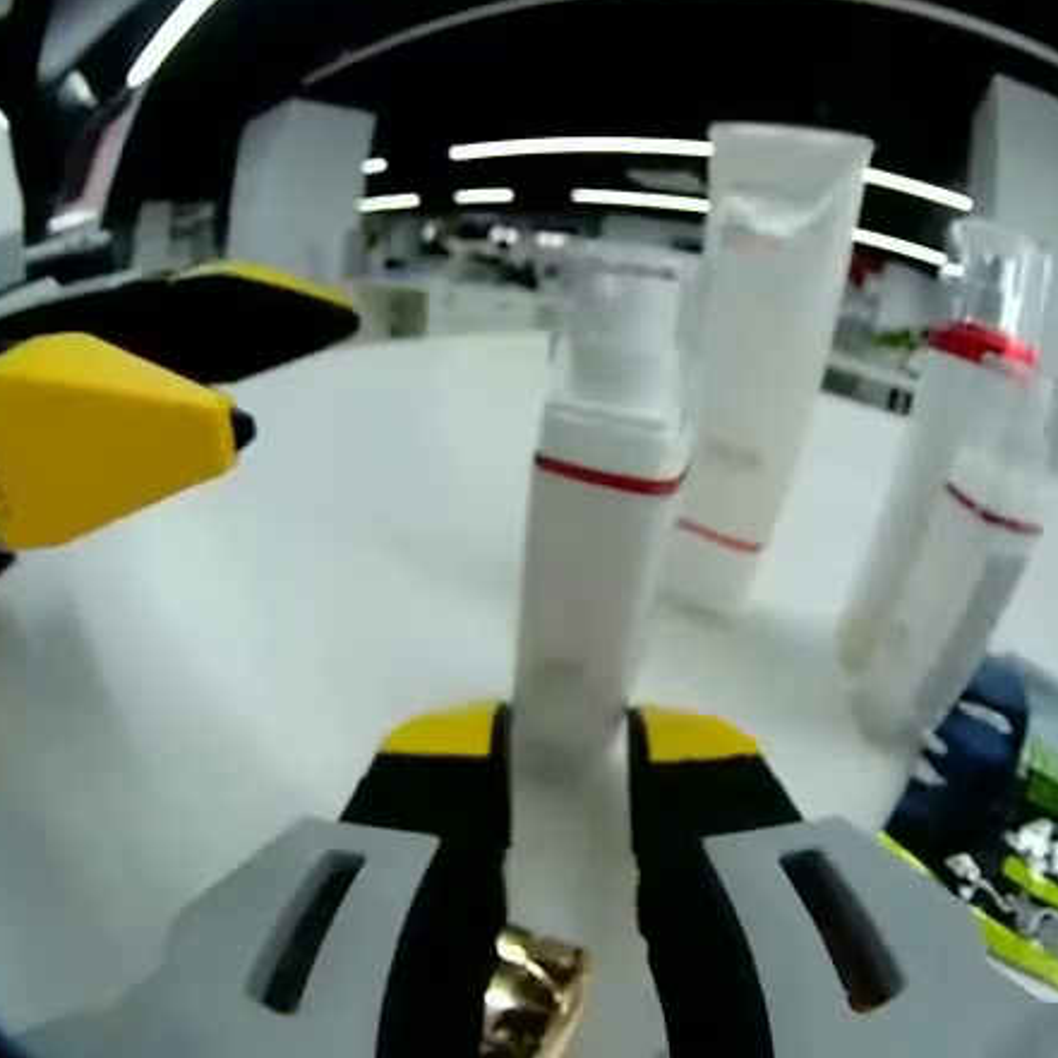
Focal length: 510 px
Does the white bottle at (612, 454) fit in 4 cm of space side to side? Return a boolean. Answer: true
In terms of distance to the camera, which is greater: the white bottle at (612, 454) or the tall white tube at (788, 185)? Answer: tall white tube
